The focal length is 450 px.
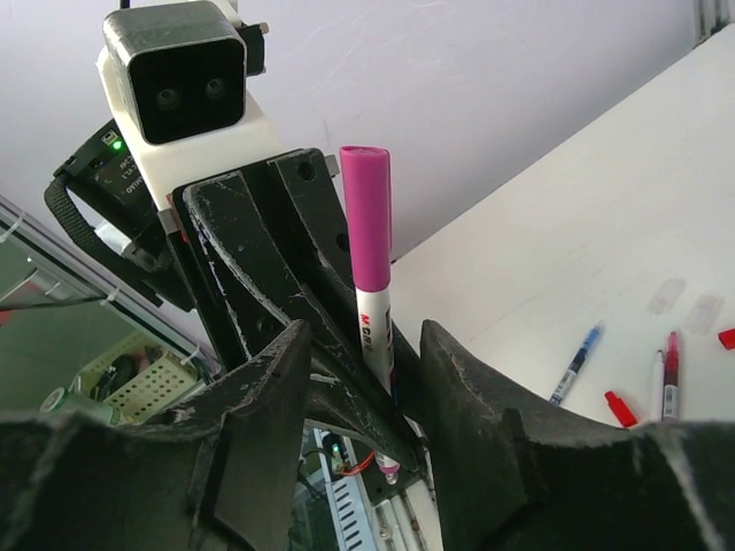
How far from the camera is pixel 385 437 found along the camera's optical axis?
0.146 metres

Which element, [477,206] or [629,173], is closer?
[629,173]

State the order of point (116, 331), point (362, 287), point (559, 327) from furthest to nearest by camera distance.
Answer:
point (116, 331), point (559, 327), point (362, 287)

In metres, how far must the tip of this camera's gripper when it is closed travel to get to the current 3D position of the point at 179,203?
0.084

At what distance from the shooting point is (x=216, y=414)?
2.96 inches

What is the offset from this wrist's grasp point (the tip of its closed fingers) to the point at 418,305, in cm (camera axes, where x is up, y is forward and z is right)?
(-2.7, 48.9, 6.9)

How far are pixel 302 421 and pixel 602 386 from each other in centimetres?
39.7

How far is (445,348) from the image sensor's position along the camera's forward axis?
114mm

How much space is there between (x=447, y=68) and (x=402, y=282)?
12.86 inches

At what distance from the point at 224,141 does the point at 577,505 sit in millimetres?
177

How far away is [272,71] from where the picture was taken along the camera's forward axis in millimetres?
601

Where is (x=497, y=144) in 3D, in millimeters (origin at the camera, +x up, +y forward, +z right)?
(221, 751, 213)

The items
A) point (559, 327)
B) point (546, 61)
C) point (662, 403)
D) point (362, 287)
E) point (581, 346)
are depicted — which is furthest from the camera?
point (546, 61)

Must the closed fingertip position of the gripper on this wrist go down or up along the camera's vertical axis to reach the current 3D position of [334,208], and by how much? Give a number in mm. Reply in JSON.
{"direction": "up", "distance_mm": 44}

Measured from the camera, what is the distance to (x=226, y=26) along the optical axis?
15.6 centimetres

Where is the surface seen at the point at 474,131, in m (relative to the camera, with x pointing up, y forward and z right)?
(0.234, 0.728, 0.169)

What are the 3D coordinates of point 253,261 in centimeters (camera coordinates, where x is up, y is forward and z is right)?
(0.5, 16.0, -4.2)

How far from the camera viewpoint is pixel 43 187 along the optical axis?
583 mm

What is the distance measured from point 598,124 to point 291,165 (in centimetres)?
66.9

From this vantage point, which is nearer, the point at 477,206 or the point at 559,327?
the point at 559,327

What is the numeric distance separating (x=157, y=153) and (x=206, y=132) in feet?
0.066

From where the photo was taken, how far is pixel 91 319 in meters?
0.915

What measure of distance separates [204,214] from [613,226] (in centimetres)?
52.9

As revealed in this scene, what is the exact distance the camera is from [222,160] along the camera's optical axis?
18.3 cm

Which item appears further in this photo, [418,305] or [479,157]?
[479,157]

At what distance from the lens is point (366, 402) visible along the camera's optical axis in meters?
0.146

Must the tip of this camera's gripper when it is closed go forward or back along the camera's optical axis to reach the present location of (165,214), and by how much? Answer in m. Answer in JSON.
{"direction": "forward", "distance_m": 0.023}
